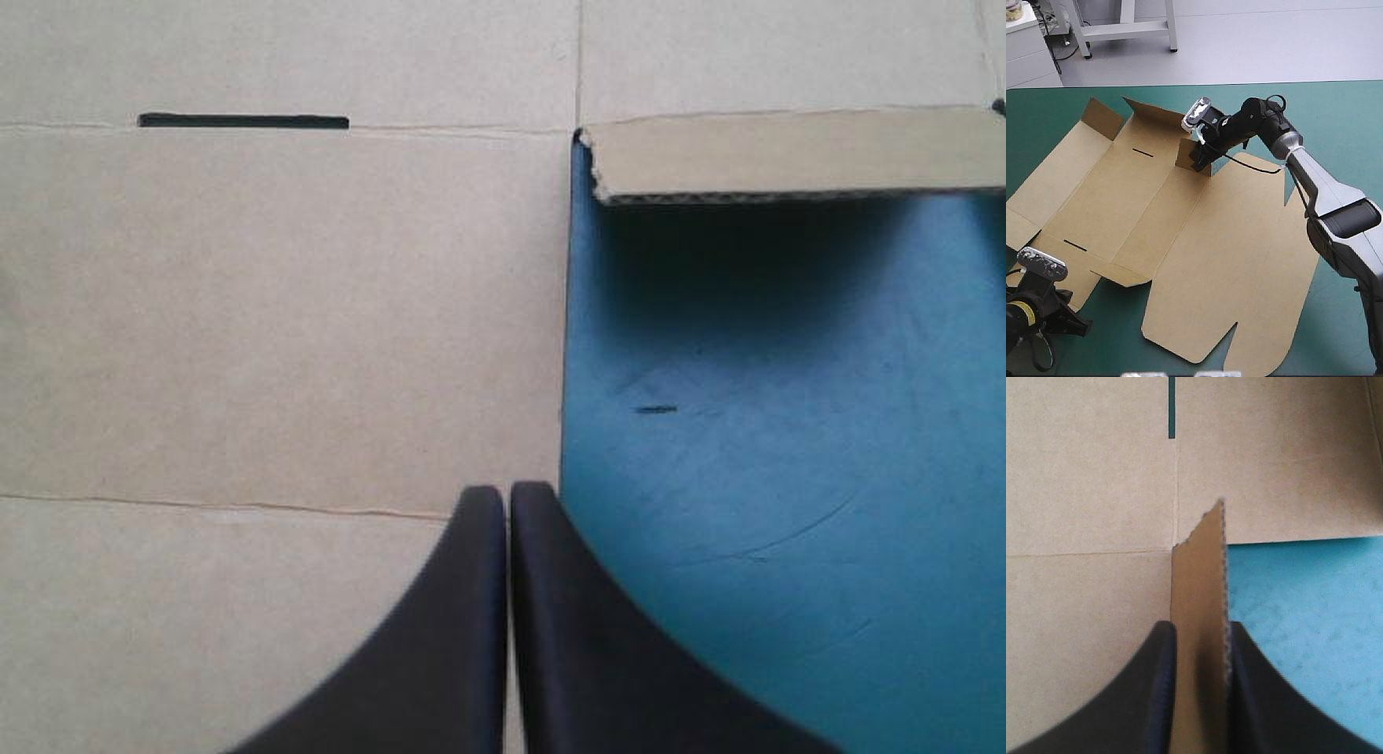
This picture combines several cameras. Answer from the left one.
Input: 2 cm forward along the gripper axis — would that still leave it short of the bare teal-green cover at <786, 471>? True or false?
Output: True
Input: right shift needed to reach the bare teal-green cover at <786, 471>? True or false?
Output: True
